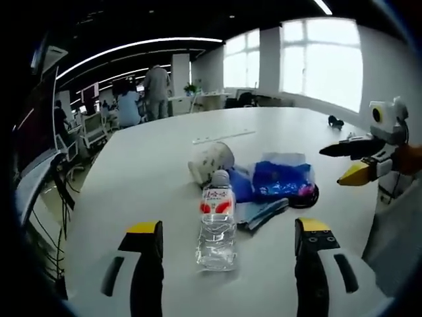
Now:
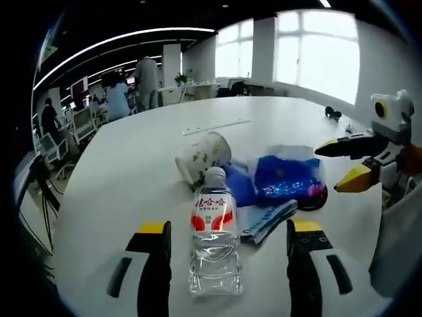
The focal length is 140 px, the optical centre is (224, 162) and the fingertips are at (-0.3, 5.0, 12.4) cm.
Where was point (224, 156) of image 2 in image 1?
[228, 162]
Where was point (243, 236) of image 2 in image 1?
[240, 223]
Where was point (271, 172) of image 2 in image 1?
[267, 175]
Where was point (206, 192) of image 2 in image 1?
[213, 187]
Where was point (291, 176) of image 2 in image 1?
[284, 179]
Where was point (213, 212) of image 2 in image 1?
[217, 200]
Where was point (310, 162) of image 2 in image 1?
[302, 167]
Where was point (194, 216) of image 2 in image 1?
[202, 204]
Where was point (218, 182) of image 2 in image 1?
[223, 181]
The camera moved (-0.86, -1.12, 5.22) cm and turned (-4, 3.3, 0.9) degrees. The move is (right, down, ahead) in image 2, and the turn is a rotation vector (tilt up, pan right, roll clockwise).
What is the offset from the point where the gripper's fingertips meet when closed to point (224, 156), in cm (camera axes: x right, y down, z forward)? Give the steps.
In image 1: (228, 162)
Lens distortion: small
Corrected for the turn = (228, 162) rotated by (4, -3.3, -0.9) degrees = (220, 152)
Parallax in x = 220 - 224 = -4 px, too small to triangulate
Depth by eye ≈ 23.7 cm
Right of the camera = (x - centre x) · depth / focal length = (224 - 224) · 23.7 / 140 = 0.0 cm
Down from the camera = (y - centre y) · depth / focal length = (156 - 162) · 23.7 / 140 = -1.0 cm
From the fingertips = (right, down, depth) - fingertips = (0.0, -1.0, 23.7) - (-0.3, 5.0, 12.4) = (0.3, -6.0, 11.3) cm
Would closing now pinch that exact spot? no
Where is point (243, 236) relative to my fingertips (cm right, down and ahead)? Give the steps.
In image 1: (240, 223)
Lens distortion: significant, but it mostly cancels in the depth
Corrected for the turn = (240, 223) rotated by (4, -3.3, -0.9) degrees = (232, 211)
Parallax in y = 211 - 236 = -25 px
Pixels from centre = 211 - 162 = 49 px
Depth = (focal length · move down - pixels from centre · move ahead) / parallax = (140 · (-1.12) - 49 · 5.22) / (-25) = (-156.8 - 255.78) / (-25) = -412.58 / (-25) = 16.5 cm
Right of the camera ≈ 2.5 cm
Down from the camera ≈ 9.6 cm
From the fingertips = (right, down, depth) - fingertips = (2.5, 9.6, 16.5) - (-0.3, 5.0, 12.4) = (2.8, 4.6, 4.1) cm
Would closing now pinch that exact spot? no
